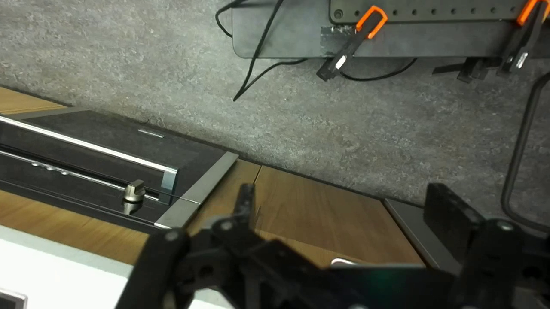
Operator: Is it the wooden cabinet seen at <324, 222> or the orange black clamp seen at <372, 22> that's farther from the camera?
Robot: wooden cabinet
